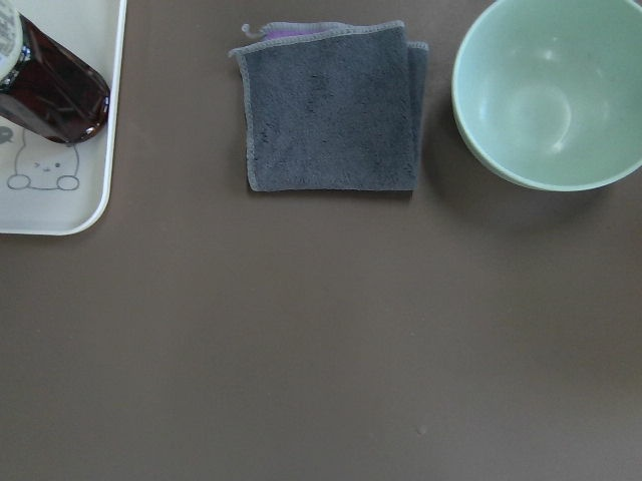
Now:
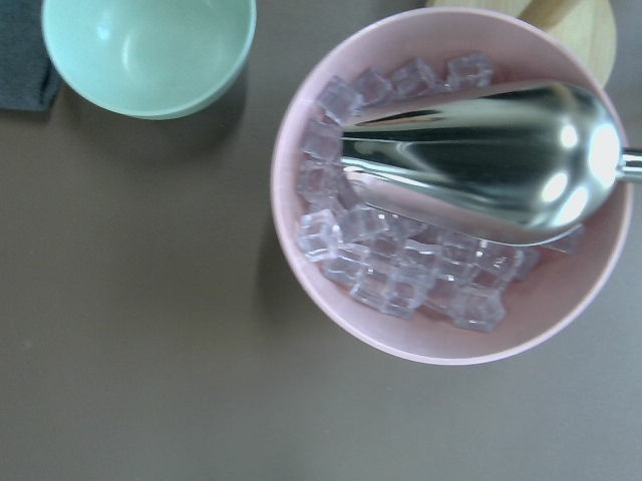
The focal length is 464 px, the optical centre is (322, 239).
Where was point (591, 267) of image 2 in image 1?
out of view
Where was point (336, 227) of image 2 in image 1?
out of view
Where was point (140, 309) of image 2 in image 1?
[532, 384]
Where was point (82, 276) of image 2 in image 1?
[466, 353]
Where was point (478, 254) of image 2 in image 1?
out of view
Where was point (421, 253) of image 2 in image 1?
out of view
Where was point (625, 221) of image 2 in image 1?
out of view
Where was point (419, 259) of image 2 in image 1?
out of view
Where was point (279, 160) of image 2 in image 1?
out of view
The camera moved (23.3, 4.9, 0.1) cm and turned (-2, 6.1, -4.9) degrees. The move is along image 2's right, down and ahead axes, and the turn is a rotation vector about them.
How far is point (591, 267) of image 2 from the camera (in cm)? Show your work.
In image 1: out of view, so can't triangulate
Depth ≈ 26.8 cm
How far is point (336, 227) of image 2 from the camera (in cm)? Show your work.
In image 1: out of view, so can't triangulate
Depth ≈ 28.7 cm
